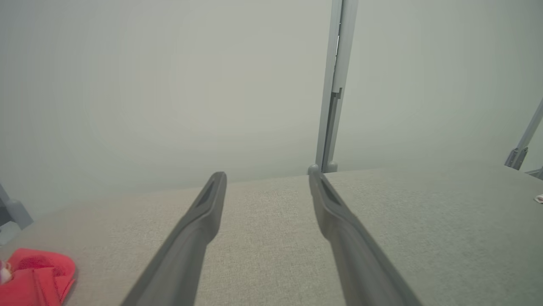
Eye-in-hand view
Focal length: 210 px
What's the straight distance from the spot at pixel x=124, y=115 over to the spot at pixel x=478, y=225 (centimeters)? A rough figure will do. Around 76 cm, point to point.
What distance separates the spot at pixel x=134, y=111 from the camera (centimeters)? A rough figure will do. Close to 54 cm.
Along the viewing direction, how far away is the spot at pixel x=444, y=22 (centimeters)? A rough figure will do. That's 61 cm.
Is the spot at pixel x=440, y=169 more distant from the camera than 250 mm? yes
